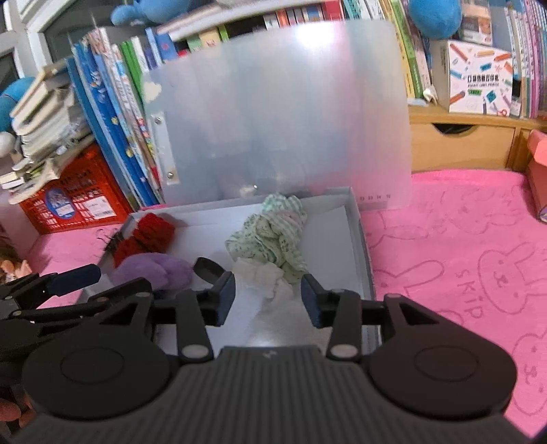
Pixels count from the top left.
- Which is at less depth: pixel (338, 82) or pixel (276, 298)?
1) pixel (338, 82)
2) pixel (276, 298)
- 2
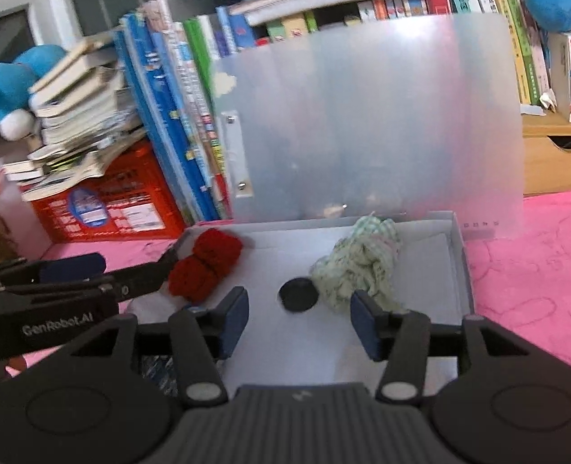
- Which is at less depth: pixel (270, 232) or pixel (452, 351)?
1) pixel (270, 232)
2) pixel (452, 351)
- 2
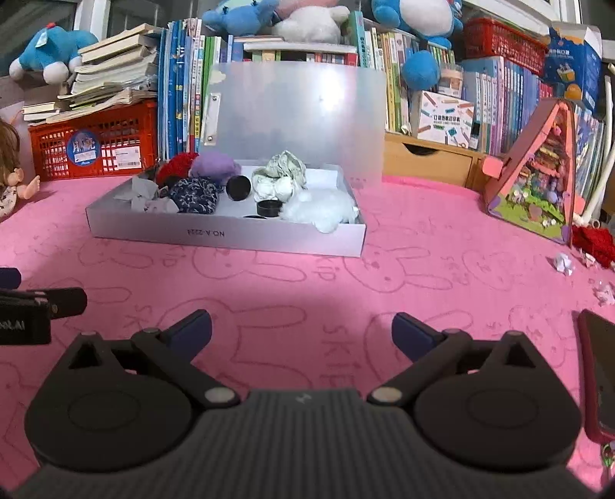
- Which is at less depth: pixel (501, 185) or pixel (524, 316)?
1) pixel (501, 185)
2) pixel (524, 316)
- 2
